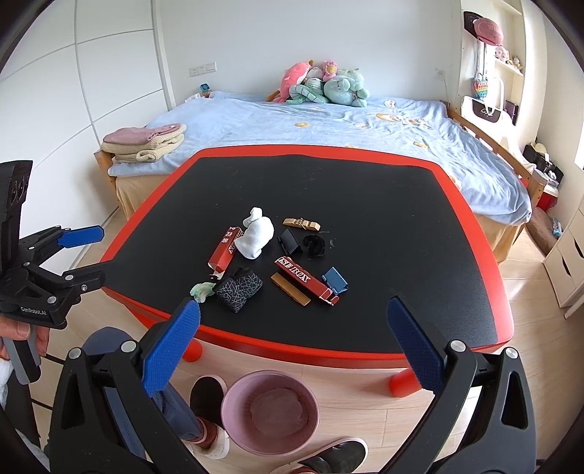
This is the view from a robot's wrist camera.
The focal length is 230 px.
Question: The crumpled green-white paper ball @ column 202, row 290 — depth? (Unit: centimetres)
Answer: 26.0 centimetres.

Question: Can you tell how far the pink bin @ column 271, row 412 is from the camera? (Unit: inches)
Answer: 19.2 inches.

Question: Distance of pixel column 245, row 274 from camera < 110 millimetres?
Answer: Nope.

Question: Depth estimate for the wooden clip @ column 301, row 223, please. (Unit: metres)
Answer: 0.353 metres.

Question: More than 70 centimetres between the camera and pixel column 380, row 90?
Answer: Yep.

